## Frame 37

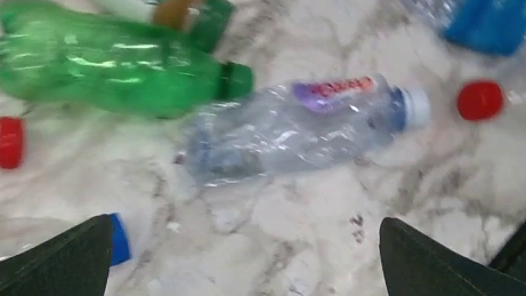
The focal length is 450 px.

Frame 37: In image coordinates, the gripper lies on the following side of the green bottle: right.
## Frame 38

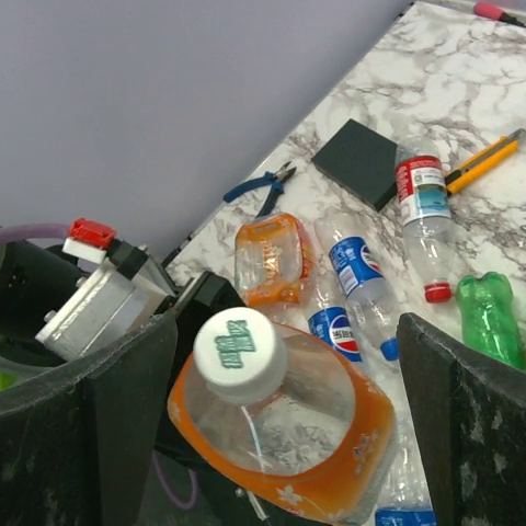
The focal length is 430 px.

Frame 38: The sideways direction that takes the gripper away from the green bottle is left.
